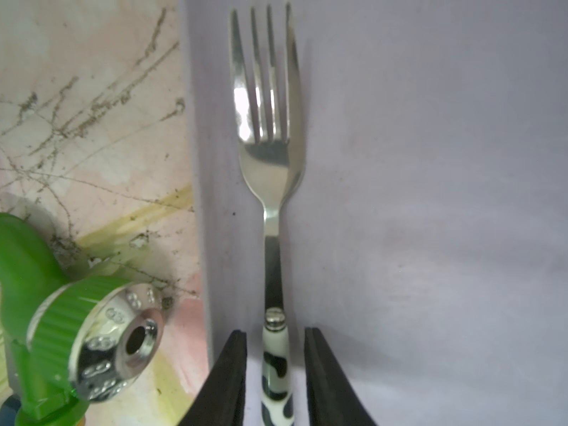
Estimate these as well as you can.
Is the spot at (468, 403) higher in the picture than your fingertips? no
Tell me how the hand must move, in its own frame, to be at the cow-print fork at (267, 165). 0.3cm to the left, 6.2cm up, 2.0cm forward
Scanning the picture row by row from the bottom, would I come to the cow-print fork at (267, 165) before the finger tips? no
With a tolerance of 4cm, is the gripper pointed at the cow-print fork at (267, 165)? no
